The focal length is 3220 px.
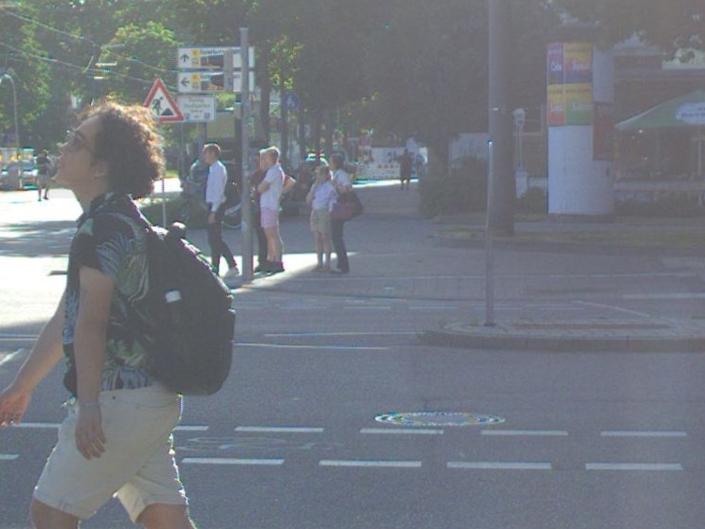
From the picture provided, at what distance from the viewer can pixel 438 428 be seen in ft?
61.4

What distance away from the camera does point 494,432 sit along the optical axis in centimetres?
1849

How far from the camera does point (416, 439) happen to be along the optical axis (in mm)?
18154

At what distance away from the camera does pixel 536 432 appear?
60.5ft

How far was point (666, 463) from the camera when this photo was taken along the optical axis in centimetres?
1685
